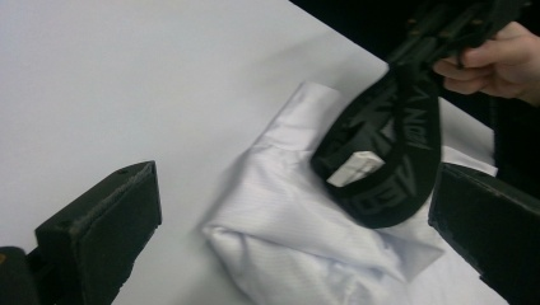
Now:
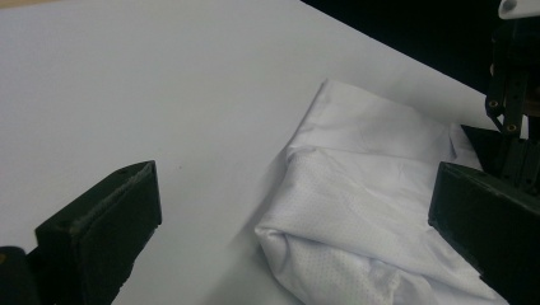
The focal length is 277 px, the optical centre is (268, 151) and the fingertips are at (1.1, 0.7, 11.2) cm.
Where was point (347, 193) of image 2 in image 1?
[303, 193]
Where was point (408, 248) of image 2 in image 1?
[362, 247]
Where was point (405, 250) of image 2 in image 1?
[360, 250]
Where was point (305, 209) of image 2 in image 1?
[258, 208]
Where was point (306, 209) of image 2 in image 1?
[260, 207]
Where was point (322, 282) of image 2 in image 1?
[279, 285]
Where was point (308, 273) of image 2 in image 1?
[263, 275]
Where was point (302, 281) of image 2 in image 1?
[259, 283]
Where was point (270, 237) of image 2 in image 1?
[219, 235]
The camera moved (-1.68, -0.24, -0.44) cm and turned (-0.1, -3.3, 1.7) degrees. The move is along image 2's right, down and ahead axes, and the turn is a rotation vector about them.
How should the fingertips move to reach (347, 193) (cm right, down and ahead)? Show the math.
Same point in image 1: (303, 193)
Lens distortion: small
Without the rotation = (303, 193) rotated by (0.1, 3.3, -1.7) degrees = (321, 192)
Disparity in x = 321 - 347 = -26 px
Pixels from centre = 321 - 268 = 53 px
Depth = (focal length × move right - pixels from centre × move ahead) / disparity = (277 × (-1.68) - 53 × (-0.44)) / (-26) = (-465.36 - (-23.32)) / (-26) = -442.04 / (-26) = 17.0 cm
Right of the camera = (x - centre x) × depth / focal length = (347 - 268) × 17.0 / 277 = 4.8 cm
Down from the camera = (y - centre y) × depth / focal length = (193 - 151) × 17.0 / 277 = 2.6 cm
From the fingertips = (right, down, depth) - fingertips = (4.8, 2.6, 17.0) - (1.1, 0.7, 11.2) = (3.7, 1.9, 5.8) cm
Between the fingers? no
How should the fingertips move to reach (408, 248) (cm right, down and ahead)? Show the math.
Same point in image 1: (362, 247)
Lens distortion: small
Without the rotation = (362, 247) rotated by (0.1, 3.3, -1.7) degrees = (383, 245)
Disparity in x = 383 - 408 = -25 px
Pixels from centre = 383 - 268 = 115 px
Depth = (focal length × move right - pixels from centre × move ahead) / disparity = (277 × (-1.68) - 115 × (-0.44)) / (-25) = (-465.36 - (-50.6)) / (-25) = -414.76 / (-25) = 16.6 cm
Right of the camera = (x - centre x) × depth / focal length = (408 - 268) × 16.6 / 277 = 8.4 cm
Down from the camera = (y - centre y) × depth / focal length = (248 - 151) × 16.6 / 277 = 5.8 cm
From the fingertips = (right, down, depth) - fingertips = (8.4, 5.8, 16.6) - (1.1, 0.7, 11.2) = (7.3, 5.1, 5.4) cm
Between the fingers? no
